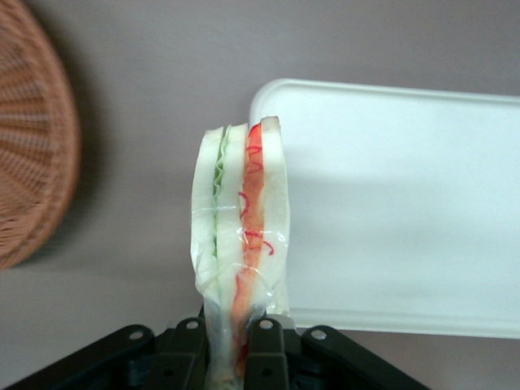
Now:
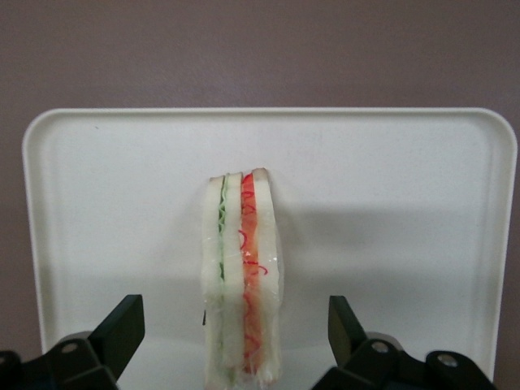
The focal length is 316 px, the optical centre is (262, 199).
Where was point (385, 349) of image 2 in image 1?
on the gripper
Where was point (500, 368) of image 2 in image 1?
out of view
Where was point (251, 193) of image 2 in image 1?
moved
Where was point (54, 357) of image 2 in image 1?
on the gripper
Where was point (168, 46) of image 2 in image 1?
[376, 32]
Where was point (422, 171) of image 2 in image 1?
out of view
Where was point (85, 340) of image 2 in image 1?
on the gripper
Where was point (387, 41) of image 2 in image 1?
out of view
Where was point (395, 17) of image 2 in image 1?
out of view
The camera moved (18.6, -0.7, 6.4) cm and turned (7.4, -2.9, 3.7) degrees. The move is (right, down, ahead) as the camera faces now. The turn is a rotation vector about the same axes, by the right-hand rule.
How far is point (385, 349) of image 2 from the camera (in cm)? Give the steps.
Match in image 1: it moves with the camera, so can't triangulate
Depth by eye ≈ 10.1 cm
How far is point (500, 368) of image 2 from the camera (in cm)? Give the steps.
Match in image 1: out of view, so can't triangulate
Depth by eye ≈ 26.6 cm
